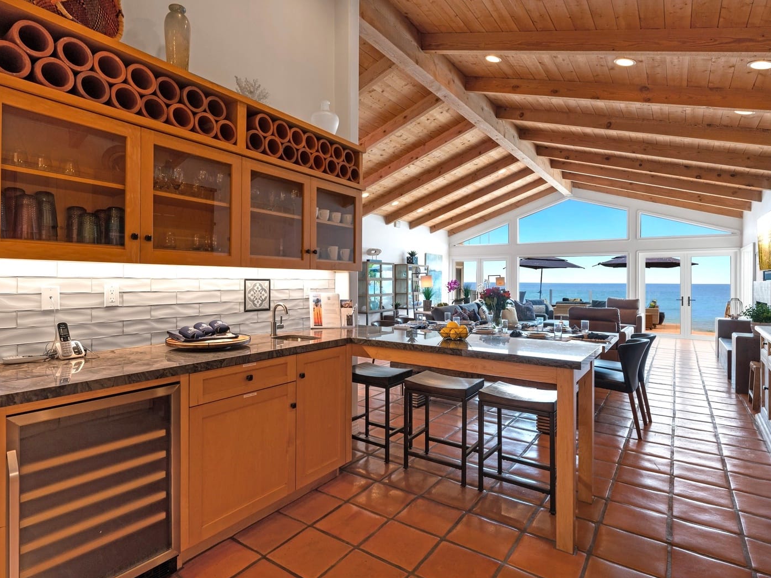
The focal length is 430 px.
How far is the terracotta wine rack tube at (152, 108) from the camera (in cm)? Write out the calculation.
Edges: (154, 95), (154, 119)
Actual span parallel to the image plane ≈ 11.7 cm
Span in the image = 119 - 95 = 24 px
Depth = focal length * actual span / span in the image = 430 * 11.7 / 24 = 209.6 cm
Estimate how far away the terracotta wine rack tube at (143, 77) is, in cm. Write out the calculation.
Edges: (141, 64), (141, 94)
Actual span parallel to the image plane ≈ 14.0 cm
Span in the image = 94 - 64 = 30 px
Depth = focal length * actual span / span in the image = 430 * 14.0 / 30 = 200.7 cm
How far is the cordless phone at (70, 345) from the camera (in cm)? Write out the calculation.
Edges: (64, 322), (64, 360)
Actual span parallel to the image plane ≈ 17.0 cm
Span in the image = 360 - 322 = 38 px
Depth = focal length * actual span / span in the image = 430 * 17.0 / 38 = 192.4 cm
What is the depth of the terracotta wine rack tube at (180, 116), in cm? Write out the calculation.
Edges: (167, 116), (193, 116)
Actual span parallel to the image plane ≈ 13.1 cm
Span in the image = 193 - 167 = 26 px
Depth = focal length * actual span / span in the image = 430 * 13.1 / 26 = 216.7 cm
